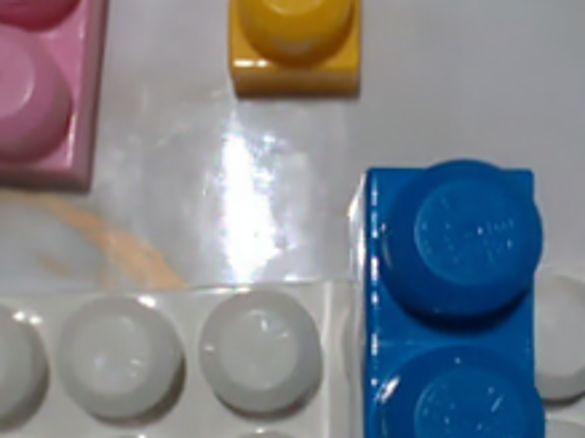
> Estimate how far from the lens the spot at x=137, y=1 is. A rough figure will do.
Approx. 12 inches.
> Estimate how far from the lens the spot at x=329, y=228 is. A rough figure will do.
Approx. 12 inches.
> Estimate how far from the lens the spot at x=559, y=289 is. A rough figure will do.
Approx. 10 inches.
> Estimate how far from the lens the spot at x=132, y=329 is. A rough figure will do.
Approx. 10 inches.
